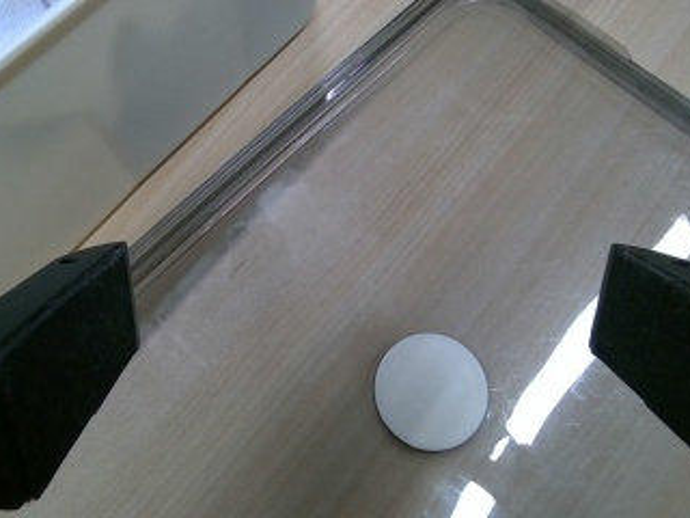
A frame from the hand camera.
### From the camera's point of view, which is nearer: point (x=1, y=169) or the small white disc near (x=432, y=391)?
I'd say point (x=1, y=169).

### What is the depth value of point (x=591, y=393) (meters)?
It's 0.153 meters away.

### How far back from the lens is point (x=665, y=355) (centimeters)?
Estimated at 7.5 centimeters.

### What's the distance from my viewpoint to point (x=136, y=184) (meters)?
The depth is 0.163 meters.

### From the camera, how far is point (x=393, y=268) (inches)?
Around 6.4 inches.

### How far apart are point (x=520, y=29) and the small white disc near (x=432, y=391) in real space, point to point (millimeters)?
That's roughly 152 millimeters.

